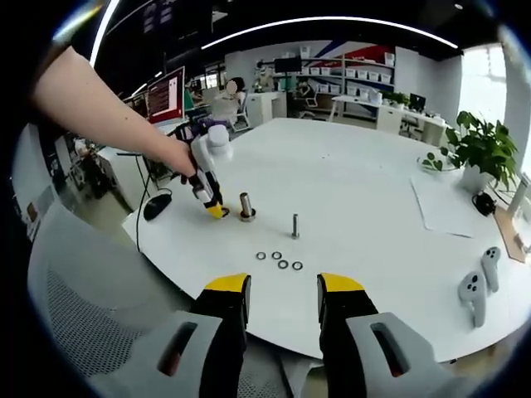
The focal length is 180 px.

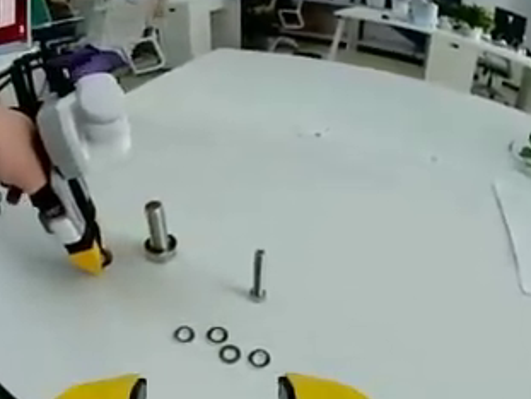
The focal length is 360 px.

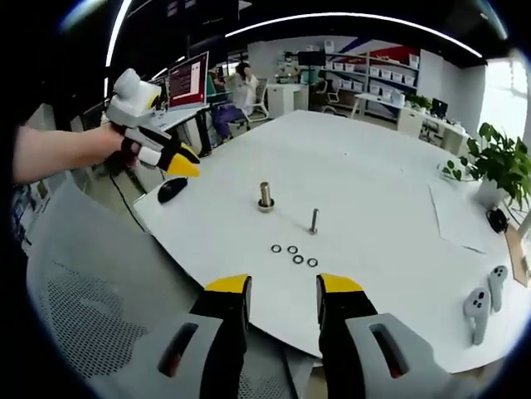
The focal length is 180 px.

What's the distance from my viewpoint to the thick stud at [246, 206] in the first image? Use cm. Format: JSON {"value_cm": 37.8}
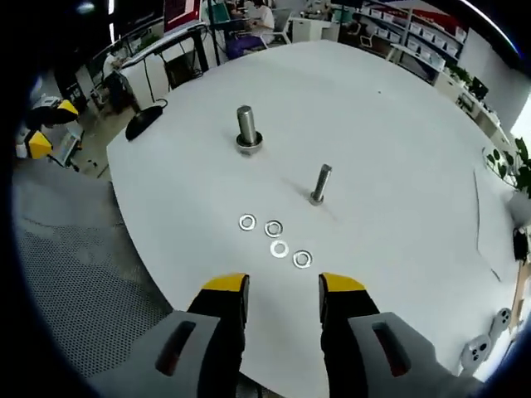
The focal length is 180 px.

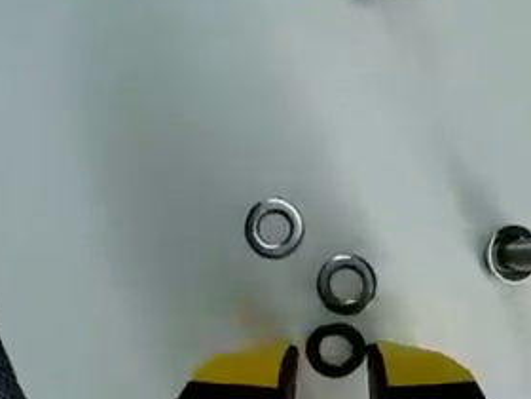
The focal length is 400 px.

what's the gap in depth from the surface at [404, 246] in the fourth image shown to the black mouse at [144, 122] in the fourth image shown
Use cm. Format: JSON {"value_cm": 12.7}
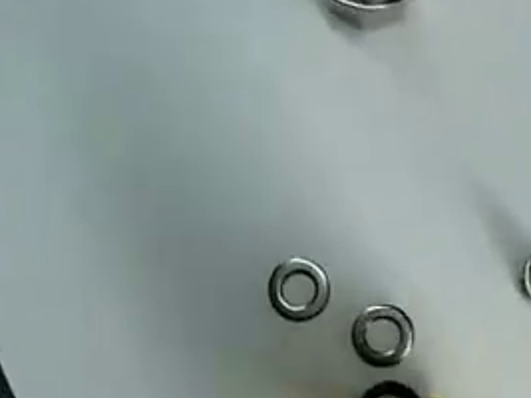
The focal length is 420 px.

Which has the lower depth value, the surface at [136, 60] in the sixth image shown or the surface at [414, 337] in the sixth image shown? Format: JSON {"value": "surface at [414, 337] in the sixth image shown"}
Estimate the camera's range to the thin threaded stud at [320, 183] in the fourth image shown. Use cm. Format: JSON {"value_cm": 16.3}
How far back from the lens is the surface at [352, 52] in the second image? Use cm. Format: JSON {"value_cm": 505.1}
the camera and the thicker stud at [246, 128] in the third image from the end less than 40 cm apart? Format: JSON {"value": true}
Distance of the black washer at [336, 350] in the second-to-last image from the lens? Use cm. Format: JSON {"value_cm": 12.7}
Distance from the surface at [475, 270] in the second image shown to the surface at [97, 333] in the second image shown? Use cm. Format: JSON {"value_cm": 42.8}
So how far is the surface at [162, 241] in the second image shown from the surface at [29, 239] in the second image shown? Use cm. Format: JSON {"value_cm": 19.3}
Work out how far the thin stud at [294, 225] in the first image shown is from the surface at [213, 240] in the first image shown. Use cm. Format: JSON {"value_cm": 17.7}
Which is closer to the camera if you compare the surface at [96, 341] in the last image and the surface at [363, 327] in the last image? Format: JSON {"value": "surface at [363, 327] in the last image"}
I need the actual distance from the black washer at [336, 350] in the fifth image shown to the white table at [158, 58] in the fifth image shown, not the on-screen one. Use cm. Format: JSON {"value_cm": 12.9}
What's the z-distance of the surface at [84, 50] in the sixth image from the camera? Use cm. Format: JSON {"value_cm": 18.1}
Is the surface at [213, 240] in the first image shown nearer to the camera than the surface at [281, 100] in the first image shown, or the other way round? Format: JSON {"value": "surface at [213, 240] in the first image shown"}
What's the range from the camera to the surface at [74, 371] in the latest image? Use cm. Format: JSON {"value_cm": 14.4}
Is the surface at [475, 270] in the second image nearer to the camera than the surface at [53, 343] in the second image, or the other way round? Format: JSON {"value": "surface at [53, 343] in the second image"}
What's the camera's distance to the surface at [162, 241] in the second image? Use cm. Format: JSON {"value_cm": 37.2}
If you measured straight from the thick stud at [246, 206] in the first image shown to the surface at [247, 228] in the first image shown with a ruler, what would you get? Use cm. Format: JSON {"value_cm": 4.9}
